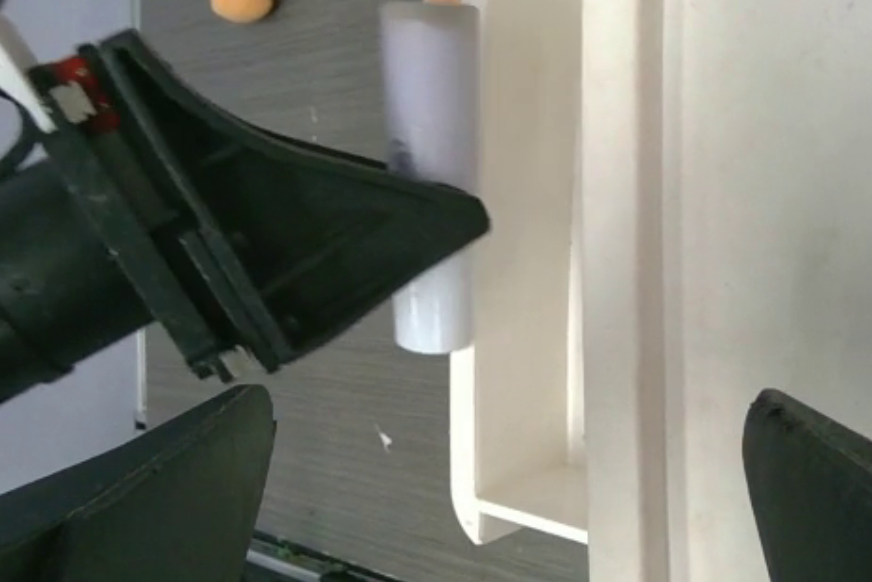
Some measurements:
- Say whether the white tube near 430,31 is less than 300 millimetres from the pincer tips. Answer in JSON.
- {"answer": true}
